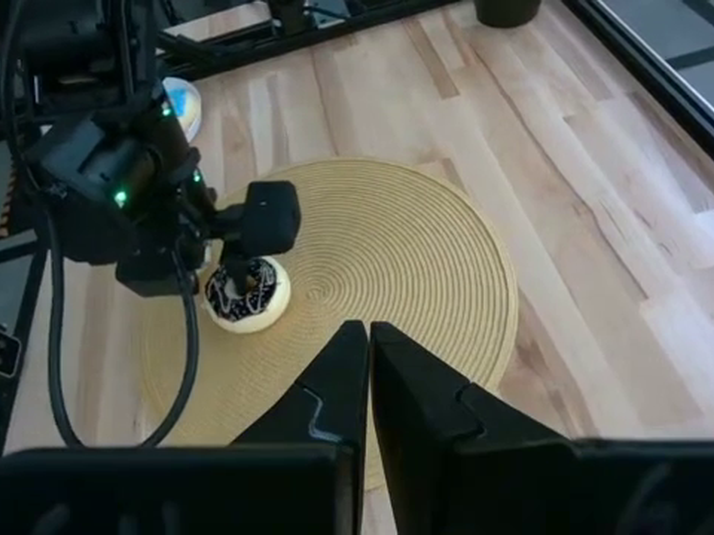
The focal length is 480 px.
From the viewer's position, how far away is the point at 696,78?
1708 mm

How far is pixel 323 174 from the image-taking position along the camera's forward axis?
21.90 inches

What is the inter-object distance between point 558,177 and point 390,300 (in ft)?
0.717

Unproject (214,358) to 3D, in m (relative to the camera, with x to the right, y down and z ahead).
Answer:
(-0.133, 0.085, 0.446)

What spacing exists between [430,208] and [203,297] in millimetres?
251

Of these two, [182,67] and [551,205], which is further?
[182,67]

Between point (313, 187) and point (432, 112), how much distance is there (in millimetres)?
176

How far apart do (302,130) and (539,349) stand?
0.386 metres

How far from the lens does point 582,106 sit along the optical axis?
551mm

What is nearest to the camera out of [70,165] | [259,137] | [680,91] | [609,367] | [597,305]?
[70,165]

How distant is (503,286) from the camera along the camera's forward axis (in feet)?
1.442

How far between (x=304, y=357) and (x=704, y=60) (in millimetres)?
2006

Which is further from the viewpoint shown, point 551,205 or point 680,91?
point 680,91

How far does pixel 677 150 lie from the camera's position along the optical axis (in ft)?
1.620

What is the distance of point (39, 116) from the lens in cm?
28.6

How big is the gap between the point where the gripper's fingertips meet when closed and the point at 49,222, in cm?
24.8

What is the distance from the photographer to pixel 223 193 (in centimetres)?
57.1

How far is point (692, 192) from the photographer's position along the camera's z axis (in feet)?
1.524

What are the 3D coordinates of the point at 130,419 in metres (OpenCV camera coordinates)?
(-0.207, 0.139, 0.428)

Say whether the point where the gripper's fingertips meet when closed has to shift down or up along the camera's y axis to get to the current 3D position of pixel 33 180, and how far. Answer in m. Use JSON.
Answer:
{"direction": "up", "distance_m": 0.066}

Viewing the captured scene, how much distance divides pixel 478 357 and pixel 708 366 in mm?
168

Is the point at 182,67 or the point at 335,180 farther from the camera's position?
the point at 182,67

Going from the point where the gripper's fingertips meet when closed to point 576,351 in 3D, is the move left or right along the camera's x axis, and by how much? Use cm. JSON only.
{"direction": "right", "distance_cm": 17.2}

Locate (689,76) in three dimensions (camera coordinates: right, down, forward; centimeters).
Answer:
(114.9, -66.3, 171.8)

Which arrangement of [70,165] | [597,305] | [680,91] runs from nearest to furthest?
1. [70,165]
2. [597,305]
3. [680,91]

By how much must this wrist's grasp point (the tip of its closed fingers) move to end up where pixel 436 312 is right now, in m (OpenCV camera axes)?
(0.066, 0.022, 0.326)

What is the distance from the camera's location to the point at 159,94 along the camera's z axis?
1.048 ft
